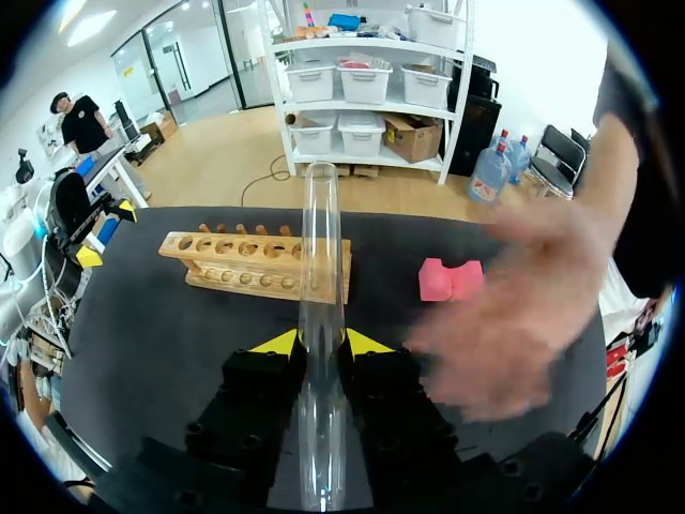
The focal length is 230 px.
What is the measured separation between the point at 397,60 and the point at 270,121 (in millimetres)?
1783

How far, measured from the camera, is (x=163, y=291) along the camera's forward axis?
0.292 metres

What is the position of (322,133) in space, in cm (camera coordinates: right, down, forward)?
(-3.8, -76.7, 136.1)

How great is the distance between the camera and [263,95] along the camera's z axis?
107.98 inches

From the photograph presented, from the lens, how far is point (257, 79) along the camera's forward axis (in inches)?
99.09

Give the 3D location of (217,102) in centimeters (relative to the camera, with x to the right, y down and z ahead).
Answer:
(-197.3, -262.6, 305.8)

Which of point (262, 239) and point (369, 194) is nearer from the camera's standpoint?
point (262, 239)

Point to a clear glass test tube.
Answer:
[321, 247]

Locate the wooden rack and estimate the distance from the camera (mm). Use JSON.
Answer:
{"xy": [257, 266], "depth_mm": 219}

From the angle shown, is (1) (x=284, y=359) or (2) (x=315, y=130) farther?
(2) (x=315, y=130)

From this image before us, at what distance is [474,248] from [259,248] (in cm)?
31.3

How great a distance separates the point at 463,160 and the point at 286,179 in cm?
141.8

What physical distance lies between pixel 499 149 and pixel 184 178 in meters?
2.740

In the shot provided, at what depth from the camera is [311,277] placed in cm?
11.0

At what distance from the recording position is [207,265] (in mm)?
305

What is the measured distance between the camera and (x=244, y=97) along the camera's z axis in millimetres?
2739

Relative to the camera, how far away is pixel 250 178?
1746 mm

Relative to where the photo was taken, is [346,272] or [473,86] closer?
[346,272]

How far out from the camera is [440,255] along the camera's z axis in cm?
30.3
